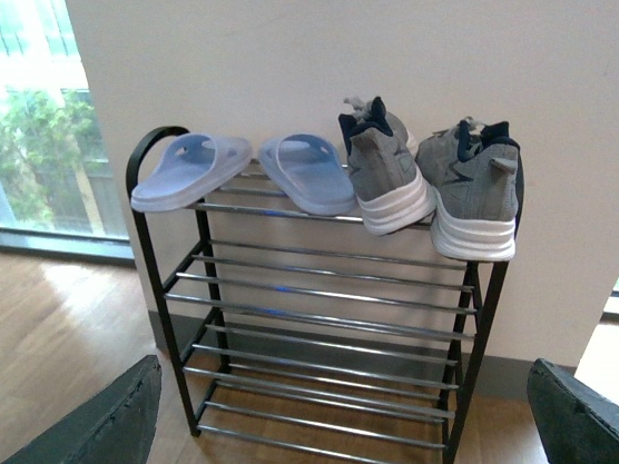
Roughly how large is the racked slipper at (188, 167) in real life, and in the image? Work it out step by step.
True span ≈ 16.3 cm
Edges: (132, 205), (234, 138)
Apparent span = √((234 − 132)² + (205 − 138)²) = 122 px
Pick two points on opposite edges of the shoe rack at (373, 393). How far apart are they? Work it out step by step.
True span ≈ 51.2 cm
Edges: (151, 284), (477, 373)
Apparent span = √((477 − 151)² + (373 − 284)²) = 338 px
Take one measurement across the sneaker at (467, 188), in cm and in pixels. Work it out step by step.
True span ≈ 8.3 cm
Edges: (432, 187), (515, 191)
Apparent span = √((515 − 432)² + (191 − 187)²) = 83 px
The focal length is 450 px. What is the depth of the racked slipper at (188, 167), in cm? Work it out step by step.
Depth = focal length × true span / apparent span = 450 × 16.3 / 122 = 60.1 cm
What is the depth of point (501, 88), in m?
0.56
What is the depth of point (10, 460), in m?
0.07
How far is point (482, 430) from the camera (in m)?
0.87
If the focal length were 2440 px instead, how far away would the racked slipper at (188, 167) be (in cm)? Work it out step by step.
Depth = focal length × true span / apparent span = 2440 × 16.3 / 122 = 326.0 cm
